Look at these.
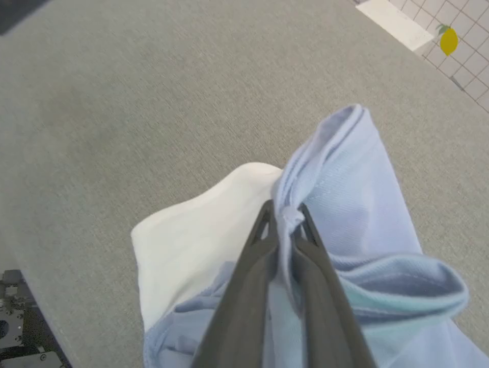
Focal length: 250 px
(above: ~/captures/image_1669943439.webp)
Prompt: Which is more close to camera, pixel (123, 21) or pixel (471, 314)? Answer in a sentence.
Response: I'd say pixel (471, 314).

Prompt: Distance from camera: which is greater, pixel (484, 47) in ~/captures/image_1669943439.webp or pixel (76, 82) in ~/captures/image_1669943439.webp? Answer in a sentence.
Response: I think pixel (484, 47) in ~/captures/image_1669943439.webp.

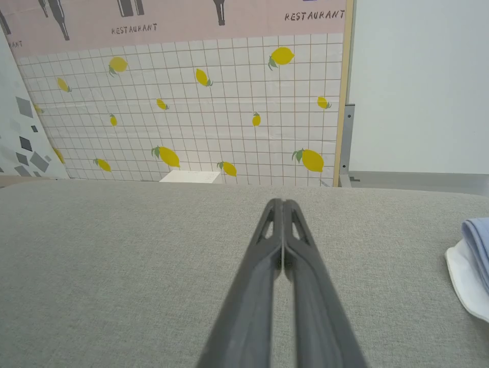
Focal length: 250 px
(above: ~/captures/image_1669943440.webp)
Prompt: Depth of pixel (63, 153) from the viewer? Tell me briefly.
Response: Depth: 125.2 centimeters.

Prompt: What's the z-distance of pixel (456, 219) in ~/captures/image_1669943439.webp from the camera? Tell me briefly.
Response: Around 20.9 centimeters.

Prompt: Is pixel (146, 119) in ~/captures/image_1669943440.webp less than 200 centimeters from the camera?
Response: Yes

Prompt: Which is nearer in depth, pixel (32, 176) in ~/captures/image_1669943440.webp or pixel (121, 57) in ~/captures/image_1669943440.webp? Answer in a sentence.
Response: Pixel (121, 57) in ~/captures/image_1669943440.webp is closest.

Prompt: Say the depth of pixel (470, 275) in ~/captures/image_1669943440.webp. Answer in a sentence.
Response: I'd estimate 23.5 centimeters.

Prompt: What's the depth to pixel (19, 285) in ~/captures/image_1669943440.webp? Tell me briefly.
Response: Somewhere near 31.0 centimeters.

